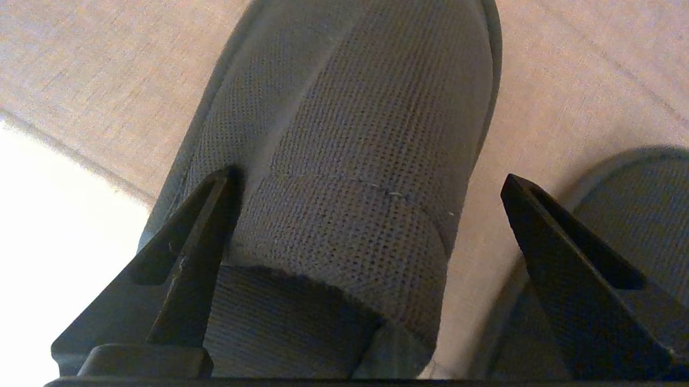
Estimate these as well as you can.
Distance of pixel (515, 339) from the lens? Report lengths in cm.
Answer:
15.2 centimetres
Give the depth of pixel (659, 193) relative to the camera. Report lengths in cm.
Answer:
17.7 centimetres
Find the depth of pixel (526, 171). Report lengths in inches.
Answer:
6.9 inches
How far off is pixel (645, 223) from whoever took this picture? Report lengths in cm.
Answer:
17.4 centimetres
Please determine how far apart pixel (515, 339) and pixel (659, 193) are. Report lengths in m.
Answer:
0.111 metres
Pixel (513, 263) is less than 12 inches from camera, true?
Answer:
yep
